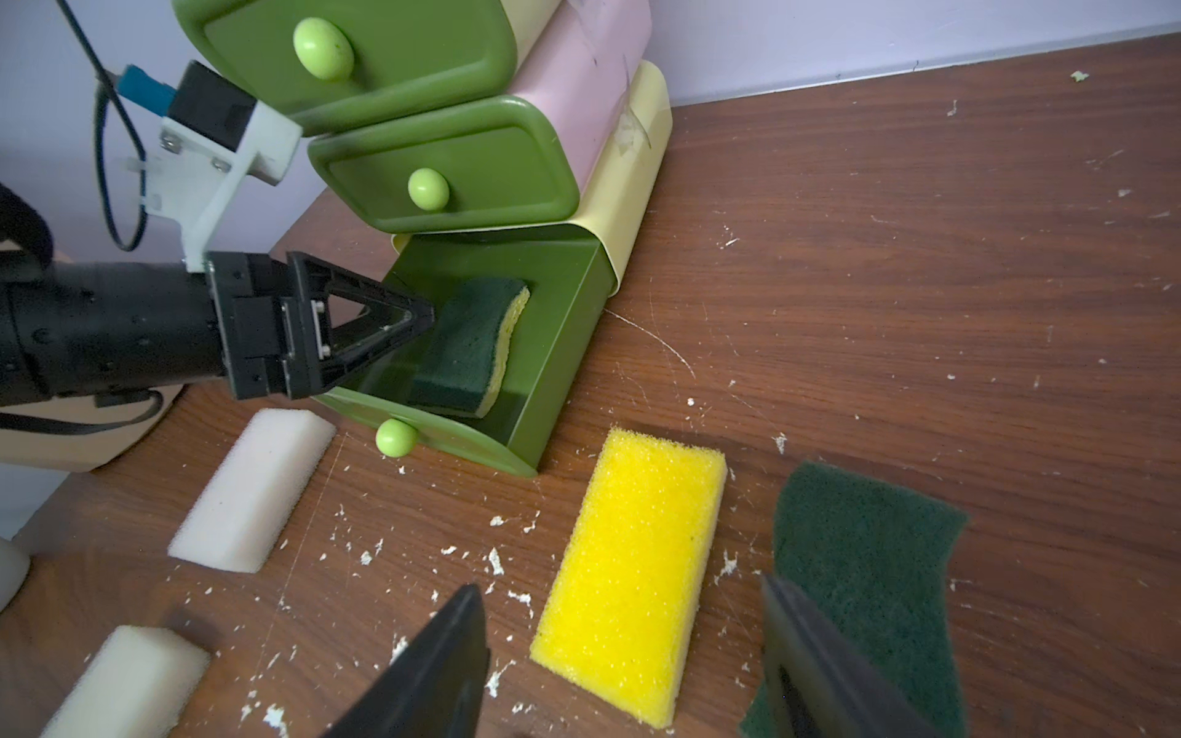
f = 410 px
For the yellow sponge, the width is 7.2 centimetres.
